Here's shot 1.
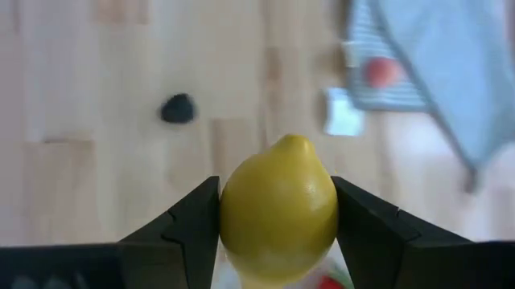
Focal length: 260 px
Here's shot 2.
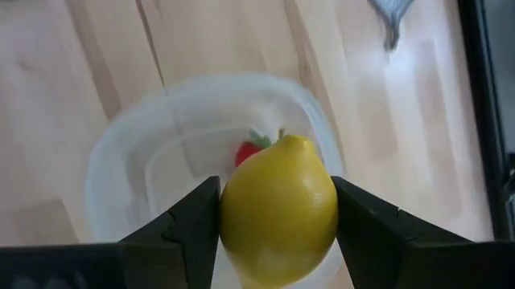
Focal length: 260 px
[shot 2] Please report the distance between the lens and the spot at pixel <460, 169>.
I'd estimate 33.7 cm.
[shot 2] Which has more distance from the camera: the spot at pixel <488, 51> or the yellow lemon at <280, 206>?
The spot at pixel <488, 51> is more distant.
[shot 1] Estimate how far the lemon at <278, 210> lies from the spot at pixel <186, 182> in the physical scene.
Around 14.9 cm, point to point.
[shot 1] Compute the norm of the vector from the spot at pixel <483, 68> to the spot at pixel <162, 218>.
Somewhere around 38.7 cm.
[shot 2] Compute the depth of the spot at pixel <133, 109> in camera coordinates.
Somewhere near 19.3 cm.
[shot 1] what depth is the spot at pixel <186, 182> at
The depth is 21.5 cm.
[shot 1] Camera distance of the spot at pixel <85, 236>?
That's 19.4 cm.
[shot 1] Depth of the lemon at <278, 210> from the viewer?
Around 8.1 cm.
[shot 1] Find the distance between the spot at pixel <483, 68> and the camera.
I'd say 30.1 cm.
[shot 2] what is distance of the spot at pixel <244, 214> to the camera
8.4 cm or so.
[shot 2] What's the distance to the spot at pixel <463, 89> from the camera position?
Its depth is about 33.1 cm.
